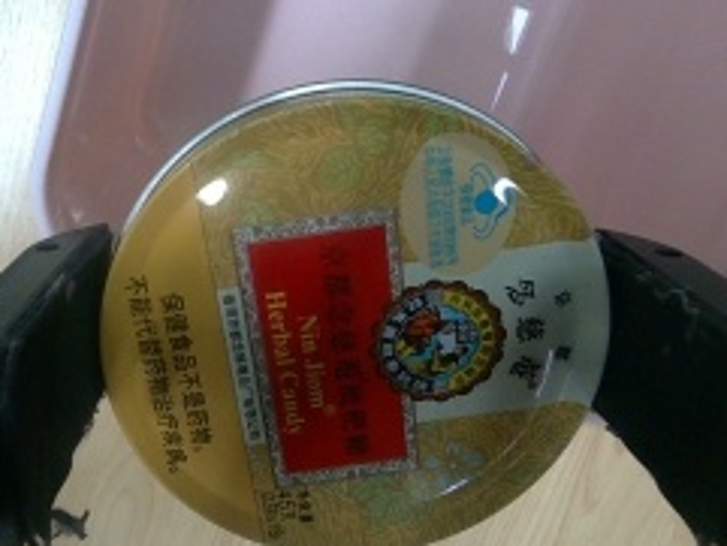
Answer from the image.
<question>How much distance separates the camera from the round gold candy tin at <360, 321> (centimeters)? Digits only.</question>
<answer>8.4</answer>
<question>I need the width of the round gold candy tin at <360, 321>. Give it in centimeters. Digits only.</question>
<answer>6.4</answer>
